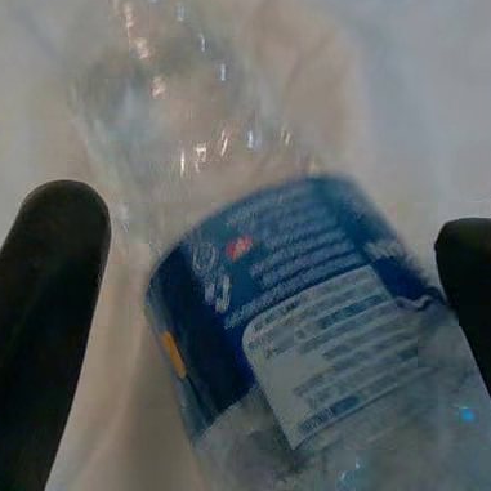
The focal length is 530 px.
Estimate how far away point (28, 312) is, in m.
0.064
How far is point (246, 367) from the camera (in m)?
0.100
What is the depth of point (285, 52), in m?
0.195
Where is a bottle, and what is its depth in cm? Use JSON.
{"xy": [325, 374], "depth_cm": 9.4}
